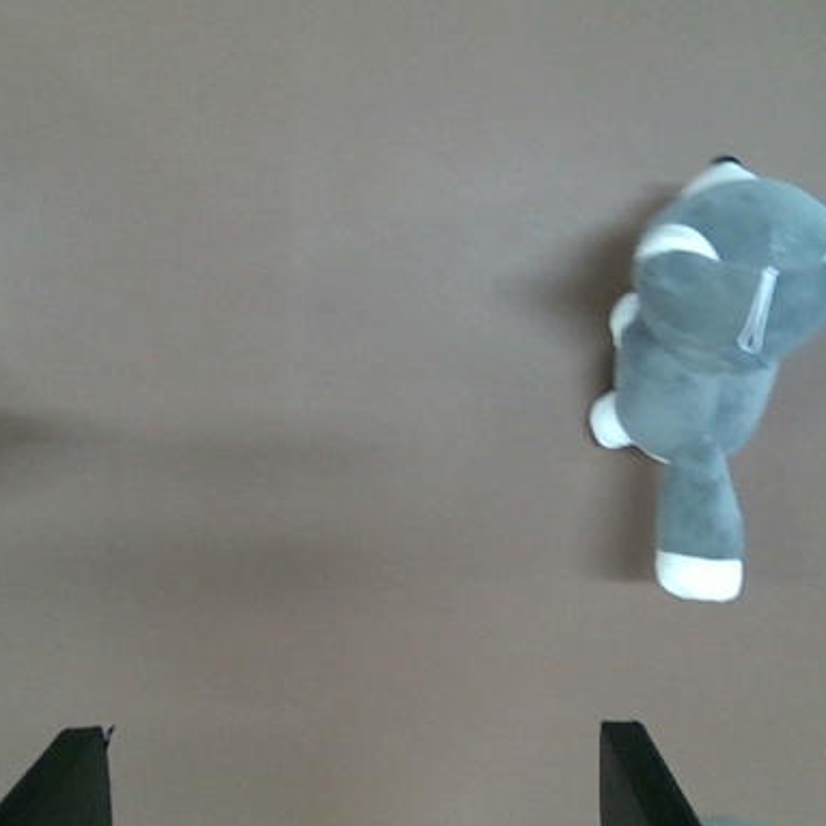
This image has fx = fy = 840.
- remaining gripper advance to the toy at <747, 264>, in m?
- roughly 0.296 m
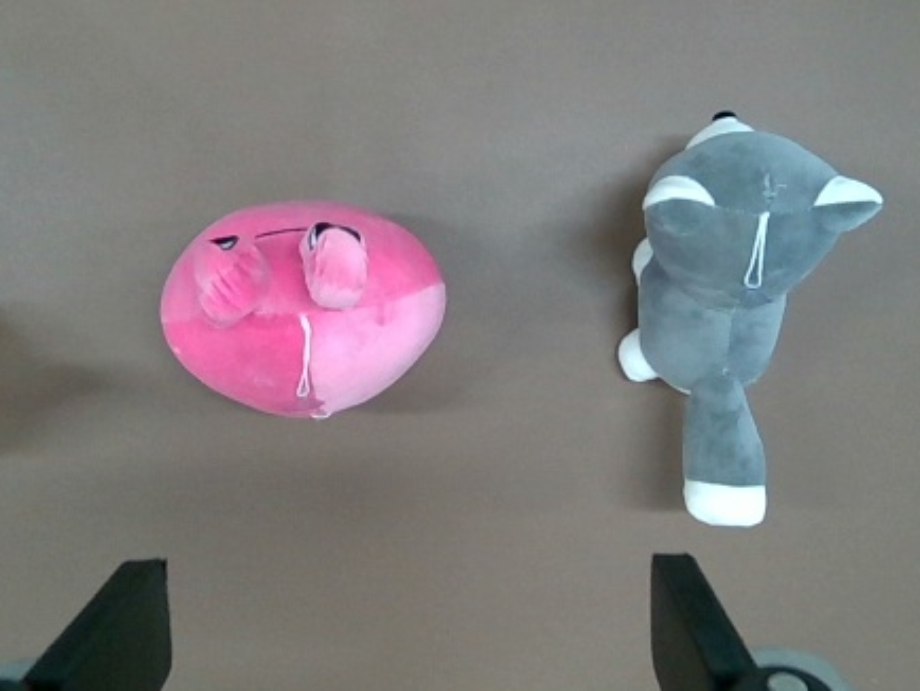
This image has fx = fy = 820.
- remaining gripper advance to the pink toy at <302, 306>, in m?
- roughly 0.327 m
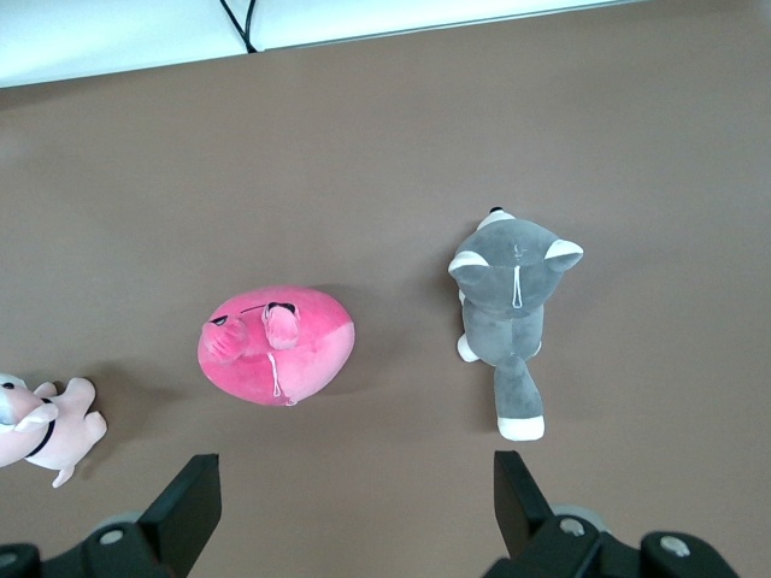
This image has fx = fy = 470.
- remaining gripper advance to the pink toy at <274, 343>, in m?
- roughly 0.309 m
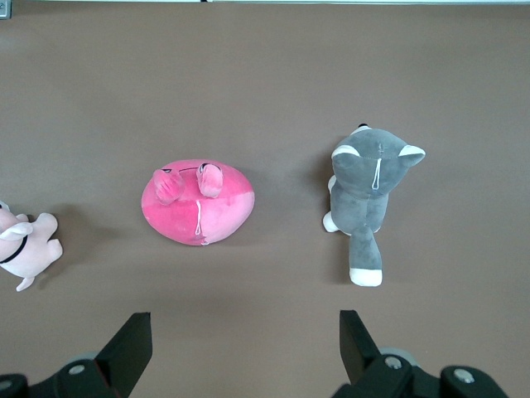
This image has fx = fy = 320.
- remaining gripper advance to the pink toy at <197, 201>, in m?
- roughly 0.323 m
